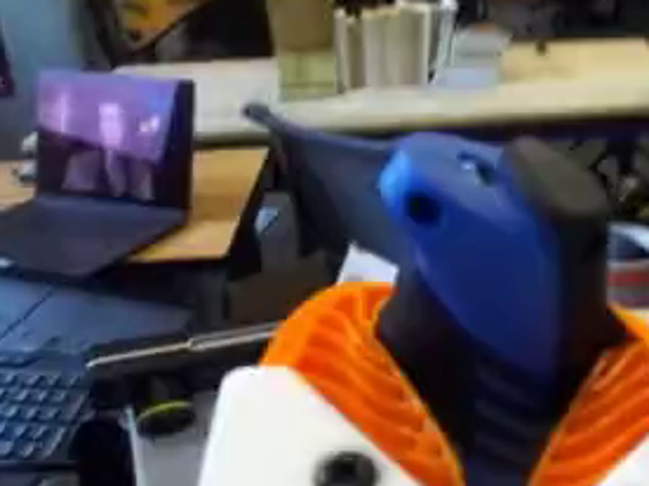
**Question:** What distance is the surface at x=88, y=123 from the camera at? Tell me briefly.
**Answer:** Looking through the camera, the surface at x=88, y=123 is about 165.1 cm away.

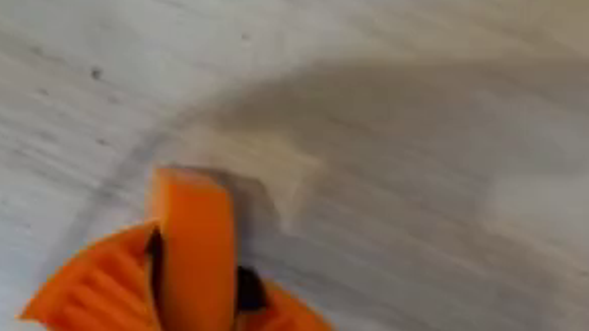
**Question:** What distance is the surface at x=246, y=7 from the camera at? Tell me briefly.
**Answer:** Looking through the camera, the surface at x=246, y=7 is about 26.1 cm away.

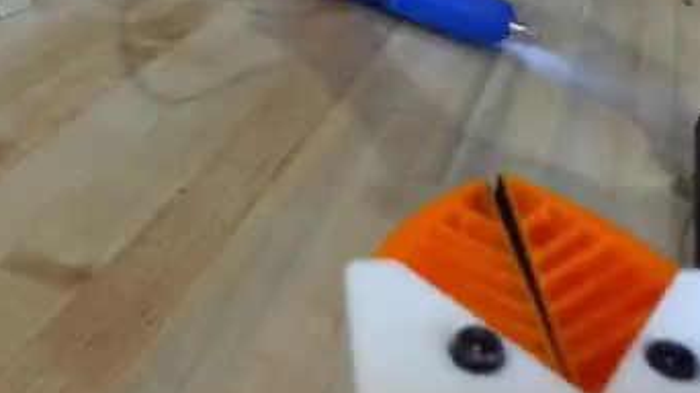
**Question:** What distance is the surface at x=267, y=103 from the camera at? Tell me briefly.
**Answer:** Looking through the camera, the surface at x=267, y=103 is about 51.0 cm away.

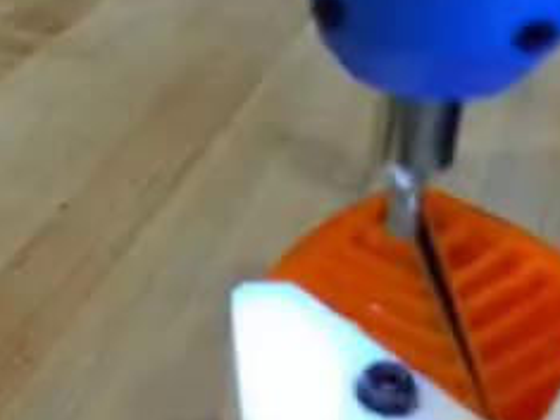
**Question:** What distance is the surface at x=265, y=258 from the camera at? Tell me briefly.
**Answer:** Looking through the camera, the surface at x=265, y=258 is about 41.9 cm away.

